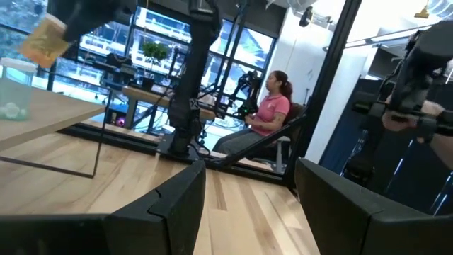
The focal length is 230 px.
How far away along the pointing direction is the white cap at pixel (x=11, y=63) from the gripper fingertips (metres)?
Looking down the gripper's axis, the fingertips are behind the white cap at pixel (x=11, y=63) by 0.143 metres.

